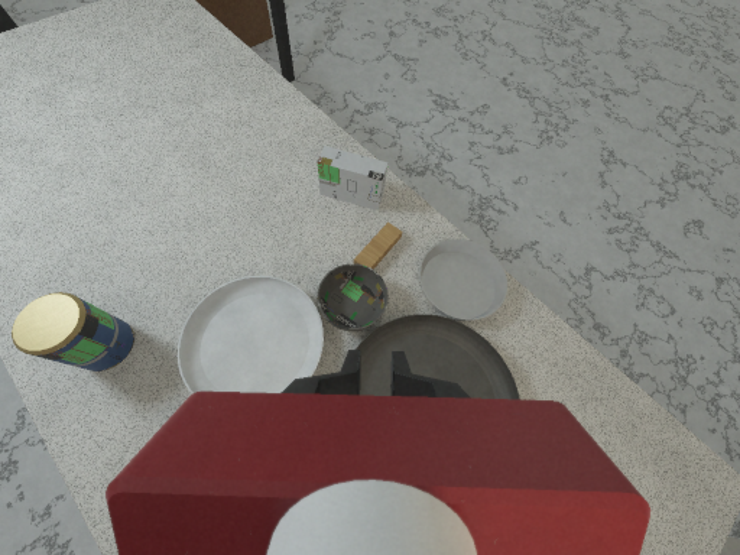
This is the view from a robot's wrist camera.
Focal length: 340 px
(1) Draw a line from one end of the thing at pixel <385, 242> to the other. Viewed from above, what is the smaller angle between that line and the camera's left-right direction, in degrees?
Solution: 53
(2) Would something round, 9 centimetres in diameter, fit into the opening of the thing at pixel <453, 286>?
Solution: yes
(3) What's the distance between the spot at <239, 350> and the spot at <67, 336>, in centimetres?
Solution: 19
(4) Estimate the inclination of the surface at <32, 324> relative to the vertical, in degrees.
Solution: 90
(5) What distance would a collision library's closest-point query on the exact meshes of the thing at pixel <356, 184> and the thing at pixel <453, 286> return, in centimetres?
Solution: 12
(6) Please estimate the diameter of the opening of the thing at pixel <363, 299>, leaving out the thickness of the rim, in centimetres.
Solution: 10
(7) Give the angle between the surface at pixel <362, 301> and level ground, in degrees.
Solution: 0
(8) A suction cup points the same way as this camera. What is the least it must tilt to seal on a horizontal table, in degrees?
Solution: 25
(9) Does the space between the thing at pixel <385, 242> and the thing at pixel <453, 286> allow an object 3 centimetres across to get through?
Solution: yes
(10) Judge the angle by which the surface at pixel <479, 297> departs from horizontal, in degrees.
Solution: 0
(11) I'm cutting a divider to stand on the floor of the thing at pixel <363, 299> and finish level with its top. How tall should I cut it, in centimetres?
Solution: 4
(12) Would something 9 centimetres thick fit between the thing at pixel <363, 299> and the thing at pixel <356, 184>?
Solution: yes
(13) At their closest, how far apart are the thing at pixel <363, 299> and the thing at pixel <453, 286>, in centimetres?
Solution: 6
